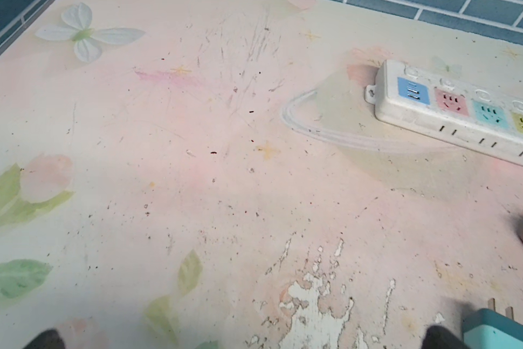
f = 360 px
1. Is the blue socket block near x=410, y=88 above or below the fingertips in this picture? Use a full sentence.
The blue socket block near x=410, y=88 appears above the fingertips in the picture.
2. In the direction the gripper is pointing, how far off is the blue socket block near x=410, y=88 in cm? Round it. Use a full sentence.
The remaining forward travel before the fingers are even with the blue socket block near x=410, y=88 is 31 centimeters.
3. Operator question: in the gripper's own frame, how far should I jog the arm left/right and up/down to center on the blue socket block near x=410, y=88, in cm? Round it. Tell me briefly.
You'd move 18 centimeters right and 6 centimeters down.
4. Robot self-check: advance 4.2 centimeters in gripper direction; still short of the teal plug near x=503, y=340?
yep
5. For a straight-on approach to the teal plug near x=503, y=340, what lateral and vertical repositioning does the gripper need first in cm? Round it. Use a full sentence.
The alignment correction needed for the teal plug near x=503, y=340 in the tool frame is 17 centimeters right and 13 centimeters down.
